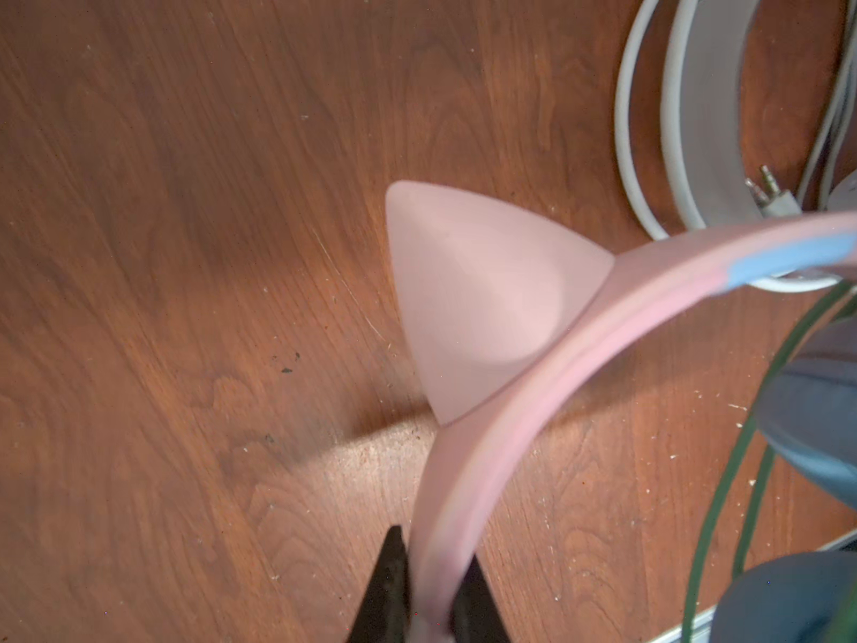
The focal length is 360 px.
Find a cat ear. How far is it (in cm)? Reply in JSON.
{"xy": [498, 275], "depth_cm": 6.8}
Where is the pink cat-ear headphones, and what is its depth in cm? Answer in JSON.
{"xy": [520, 304], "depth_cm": 6.6}
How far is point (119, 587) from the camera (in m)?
0.179
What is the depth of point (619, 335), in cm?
6.1
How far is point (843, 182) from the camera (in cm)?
22.4
